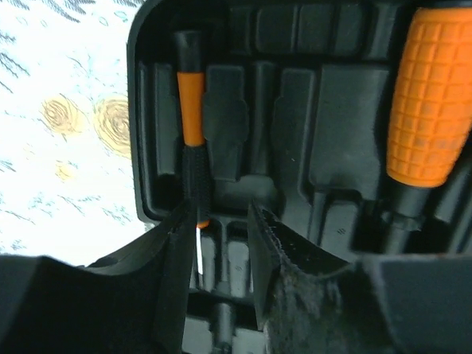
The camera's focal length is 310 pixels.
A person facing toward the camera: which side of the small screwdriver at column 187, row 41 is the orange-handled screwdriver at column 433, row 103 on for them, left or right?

Left

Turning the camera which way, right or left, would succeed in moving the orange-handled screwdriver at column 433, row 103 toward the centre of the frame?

Right

